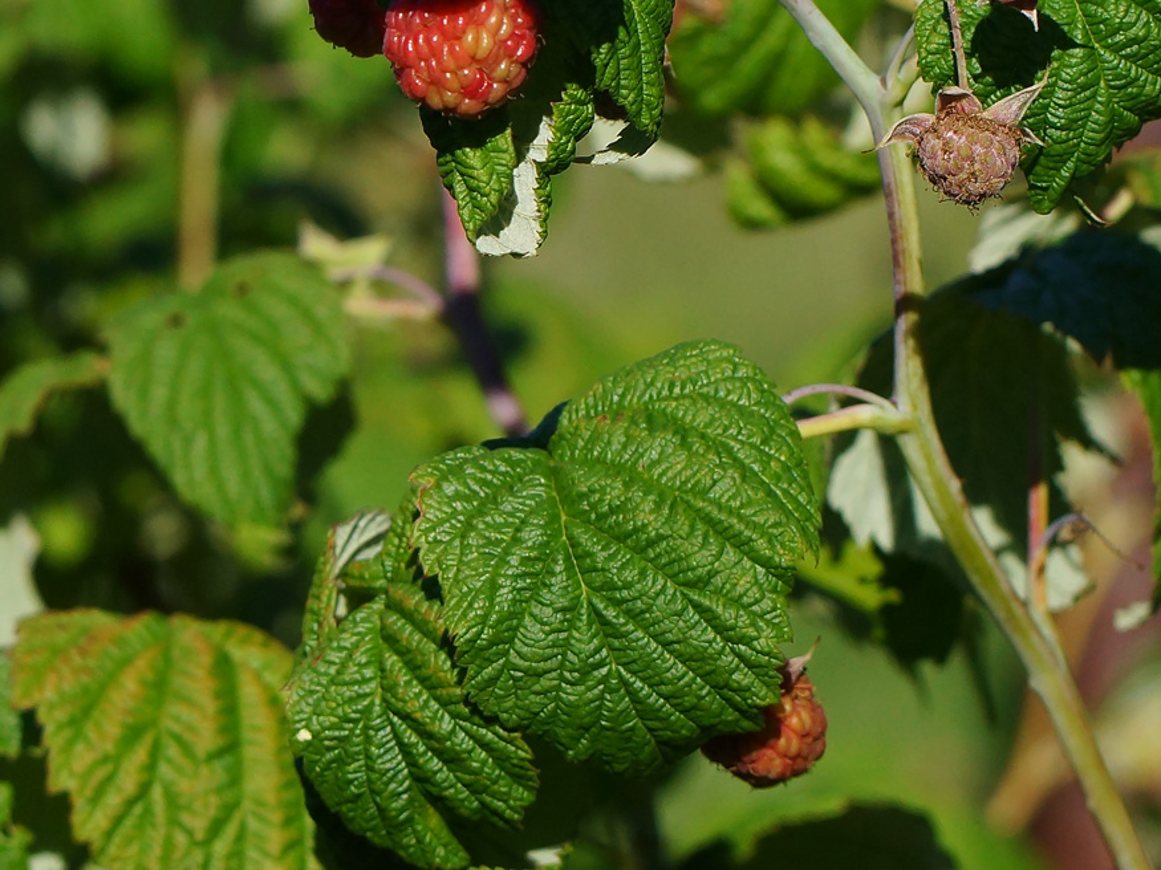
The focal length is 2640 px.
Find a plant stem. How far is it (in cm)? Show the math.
Pixel: (475, 322)
Edges: (439, 192), (510, 434)
Span in pixels = sqrt((510 - 439)**2 + (434 - 192)**2) = 252 px
True span ~ 3.6 cm
Distance = focal length * true span / span in pixels = 2640 * 3.6 / 252 = 37.7 cm
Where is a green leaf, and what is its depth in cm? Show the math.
Pixel: (626, 559)
Edges: (508, 724), (763, 374)
Span in pixels = sqrt((763 - 508)**2 + (724 - 374)**2) = 433 px
True span ~ 4.7 cm
Distance = focal length * true span / span in pixels = 2640 * 4.7 / 433 = 28.7 cm
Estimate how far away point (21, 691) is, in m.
0.33
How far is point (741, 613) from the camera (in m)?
0.28
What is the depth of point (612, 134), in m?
0.30
